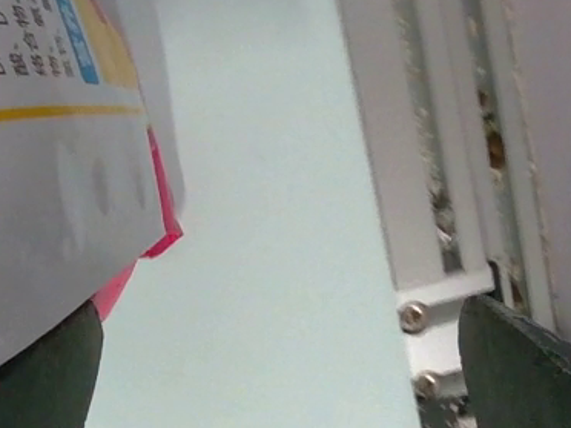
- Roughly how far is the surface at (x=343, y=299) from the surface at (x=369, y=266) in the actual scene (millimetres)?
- 16 mm
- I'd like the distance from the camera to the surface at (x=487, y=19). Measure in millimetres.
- 287 mm
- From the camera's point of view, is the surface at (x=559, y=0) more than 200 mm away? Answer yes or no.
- Yes
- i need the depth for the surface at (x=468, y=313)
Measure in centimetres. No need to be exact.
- 14 cm
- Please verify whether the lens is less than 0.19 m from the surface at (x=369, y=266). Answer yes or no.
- No
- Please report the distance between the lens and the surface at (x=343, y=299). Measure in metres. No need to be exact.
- 0.24 m
